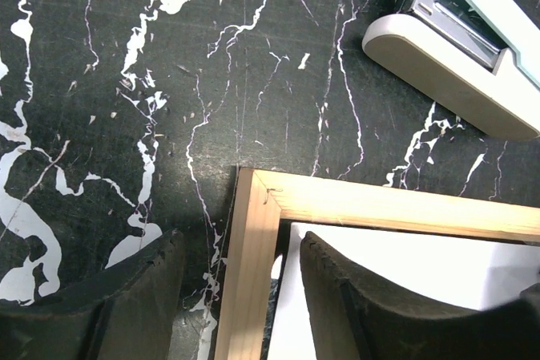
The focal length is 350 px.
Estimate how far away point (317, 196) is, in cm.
15.1
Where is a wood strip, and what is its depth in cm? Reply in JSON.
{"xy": [255, 206], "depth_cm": 13.9}
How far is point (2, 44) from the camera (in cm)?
12.6
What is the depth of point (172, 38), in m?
0.142
